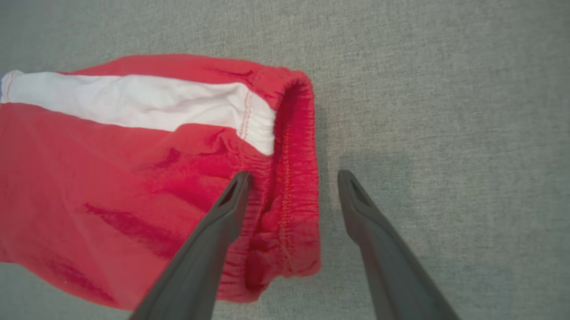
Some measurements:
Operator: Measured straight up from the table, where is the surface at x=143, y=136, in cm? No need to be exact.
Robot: 2
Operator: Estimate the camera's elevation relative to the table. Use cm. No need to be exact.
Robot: 13
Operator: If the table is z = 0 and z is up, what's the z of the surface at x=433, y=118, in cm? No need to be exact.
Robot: 0
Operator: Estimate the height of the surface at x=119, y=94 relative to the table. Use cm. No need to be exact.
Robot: 2
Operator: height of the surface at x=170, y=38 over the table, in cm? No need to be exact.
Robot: 0
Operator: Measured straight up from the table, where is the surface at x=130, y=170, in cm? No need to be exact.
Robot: 2
